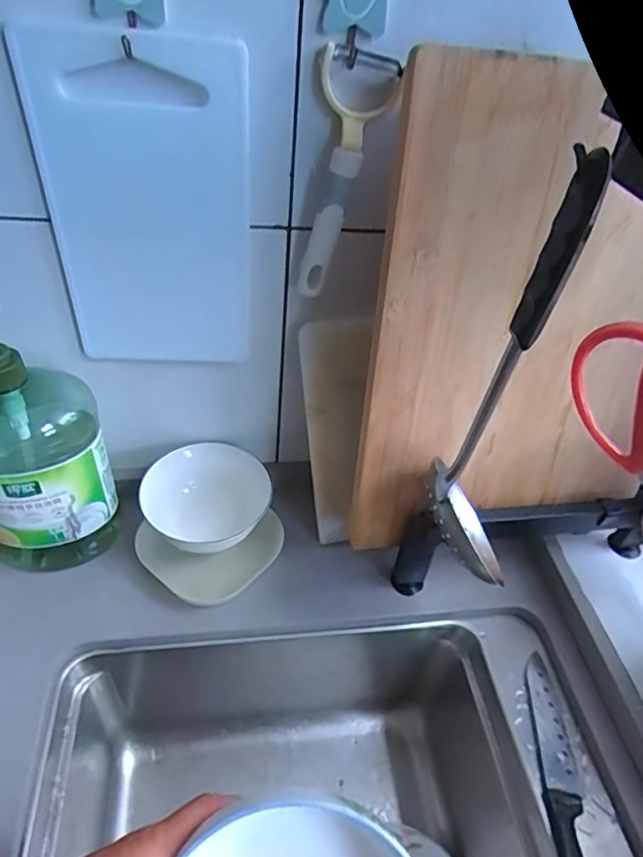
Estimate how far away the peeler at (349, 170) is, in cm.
42.4
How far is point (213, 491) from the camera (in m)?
0.542
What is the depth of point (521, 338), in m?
0.333
